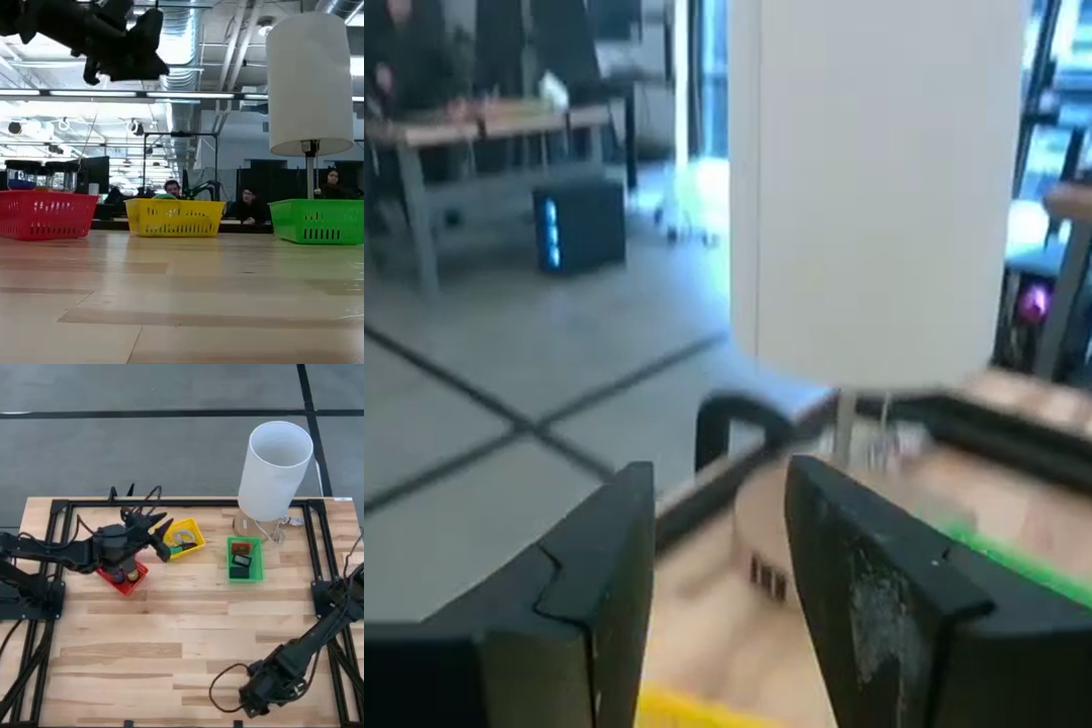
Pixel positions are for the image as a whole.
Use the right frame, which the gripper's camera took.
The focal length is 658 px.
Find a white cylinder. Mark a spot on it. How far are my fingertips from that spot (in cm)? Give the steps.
Where the fingertips would meet: pixel (728, 485), depth ~ 11.0 cm
White cylinder: pixel (875, 192), depth ~ 31.0 cm
Ahead = object depth - fingertip depth = 31.0 - 11.0 = 20.0 cm
Right of the fingertips ~ 8.9 cm
Down from the fingertips ~ -10.3 cm
Distance = sqrt(ahead**2 + right**2 + down**2) = sqrt(20.0**2 + 8.9**2 + (-10.3)**2) = 24.2 cm
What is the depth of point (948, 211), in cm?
31.2
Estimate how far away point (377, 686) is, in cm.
3.5
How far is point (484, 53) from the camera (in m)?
3.458
